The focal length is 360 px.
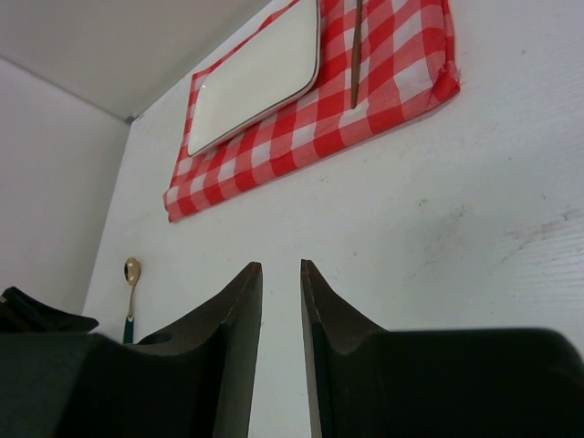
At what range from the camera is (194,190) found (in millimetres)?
512

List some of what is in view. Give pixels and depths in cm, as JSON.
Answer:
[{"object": "spoon", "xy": [132, 275], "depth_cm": 59.7}]

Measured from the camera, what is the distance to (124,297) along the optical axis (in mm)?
613

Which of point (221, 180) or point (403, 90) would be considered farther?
point (221, 180)

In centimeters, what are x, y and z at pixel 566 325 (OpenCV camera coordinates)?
(15.6, 6.0, 20.5)

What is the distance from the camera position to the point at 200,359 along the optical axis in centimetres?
6.2

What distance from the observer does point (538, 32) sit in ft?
0.884

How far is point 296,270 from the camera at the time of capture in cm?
36.2

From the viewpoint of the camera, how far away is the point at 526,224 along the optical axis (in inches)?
9.22

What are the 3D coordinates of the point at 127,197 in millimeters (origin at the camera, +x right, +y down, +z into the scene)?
(-351, -51, 757)

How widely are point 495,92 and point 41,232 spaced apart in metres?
0.864

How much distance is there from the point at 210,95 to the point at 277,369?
424 mm

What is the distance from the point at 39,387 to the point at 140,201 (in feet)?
2.376

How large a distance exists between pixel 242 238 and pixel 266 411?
7.59 inches

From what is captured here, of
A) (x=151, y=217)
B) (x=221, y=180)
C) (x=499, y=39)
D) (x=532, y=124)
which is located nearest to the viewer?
(x=532, y=124)

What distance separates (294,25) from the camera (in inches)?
18.06

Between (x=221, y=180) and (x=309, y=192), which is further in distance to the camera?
(x=221, y=180)

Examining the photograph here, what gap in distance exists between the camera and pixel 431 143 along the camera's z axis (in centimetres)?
30.2
